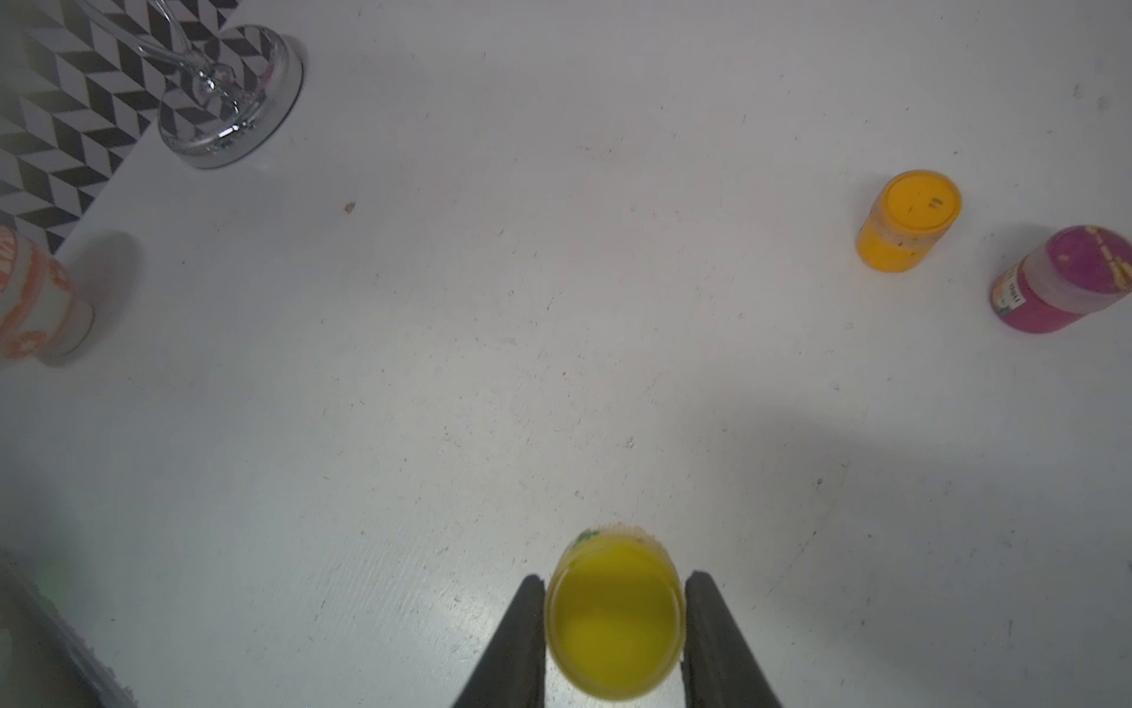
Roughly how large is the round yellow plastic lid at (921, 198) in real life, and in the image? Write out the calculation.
Real size ≈ 3.4 cm
Opposite edges: (919, 170), (925, 235)
Size in pixels = √((925 − 919)² + (235 − 170)²) = 65 px
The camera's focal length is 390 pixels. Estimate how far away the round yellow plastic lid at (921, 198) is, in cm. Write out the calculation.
Depth = focal length × real size ÷ size in pixels = 390 × 3.4 ÷ 65 = 20.4 cm
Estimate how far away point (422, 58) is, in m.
0.369
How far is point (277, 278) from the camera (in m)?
0.320
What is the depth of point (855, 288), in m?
0.220
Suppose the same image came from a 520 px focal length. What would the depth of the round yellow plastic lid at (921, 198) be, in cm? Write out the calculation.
Depth = focal length × real size ÷ size in pixels = 520 × 3.4 ÷ 65 = 27.2 cm
